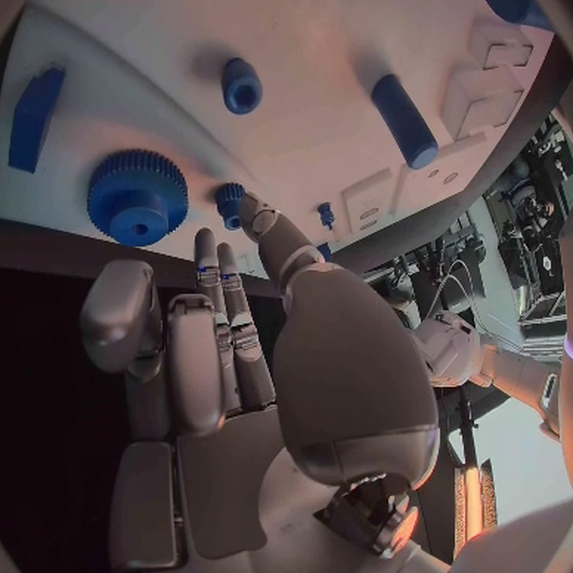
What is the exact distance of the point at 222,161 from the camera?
0.350ft

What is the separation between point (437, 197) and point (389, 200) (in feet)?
0.392

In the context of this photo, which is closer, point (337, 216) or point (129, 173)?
point (129, 173)

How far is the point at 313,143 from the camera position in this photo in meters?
0.108

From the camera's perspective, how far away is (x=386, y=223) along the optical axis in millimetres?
290

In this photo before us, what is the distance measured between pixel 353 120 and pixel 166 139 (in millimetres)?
100

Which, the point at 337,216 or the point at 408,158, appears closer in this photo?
the point at 408,158

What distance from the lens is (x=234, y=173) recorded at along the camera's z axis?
119 millimetres

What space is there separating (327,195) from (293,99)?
0.105 m

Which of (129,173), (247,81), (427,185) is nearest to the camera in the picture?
(247,81)

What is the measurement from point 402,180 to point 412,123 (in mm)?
132

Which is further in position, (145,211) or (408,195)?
(408,195)

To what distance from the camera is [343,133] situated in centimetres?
10.5

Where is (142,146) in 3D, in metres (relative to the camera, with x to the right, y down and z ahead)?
(-0.071, -0.057, 0.075)

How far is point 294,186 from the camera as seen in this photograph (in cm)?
14.5

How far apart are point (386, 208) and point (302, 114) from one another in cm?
18.7

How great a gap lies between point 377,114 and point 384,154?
58 millimetres

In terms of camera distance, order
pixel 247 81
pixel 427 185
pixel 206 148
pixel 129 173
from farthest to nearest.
pixel 427 185
pixel 206 148
pixel 129 173
pixel 247 81

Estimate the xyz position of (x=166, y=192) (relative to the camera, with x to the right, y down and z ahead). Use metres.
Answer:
(-0.065, -0.041, 0.092)

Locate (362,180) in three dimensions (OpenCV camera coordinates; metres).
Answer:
(0.071, -0.079, 0.170)

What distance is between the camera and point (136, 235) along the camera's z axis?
0.097 m

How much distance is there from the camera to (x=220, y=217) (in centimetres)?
15.4

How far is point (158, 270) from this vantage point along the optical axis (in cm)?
20.6
